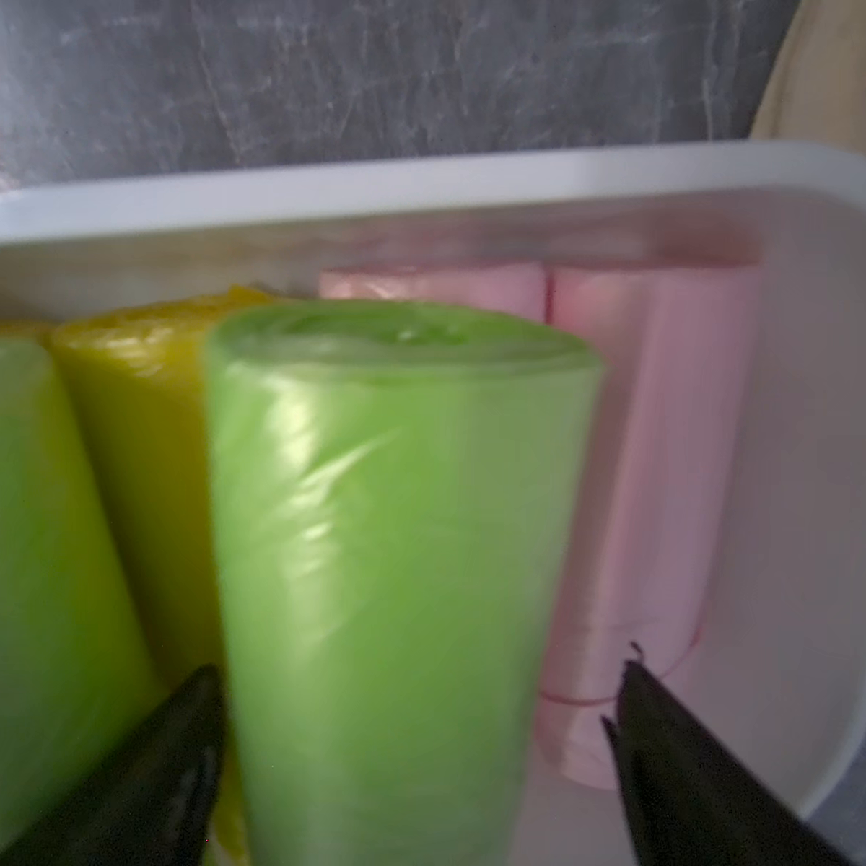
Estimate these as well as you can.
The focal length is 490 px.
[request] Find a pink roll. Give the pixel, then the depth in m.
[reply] (654, 488), 0.098 metres
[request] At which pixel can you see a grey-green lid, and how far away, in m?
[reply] not in this picture
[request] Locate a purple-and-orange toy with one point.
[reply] can't see any purple-and-orange toy
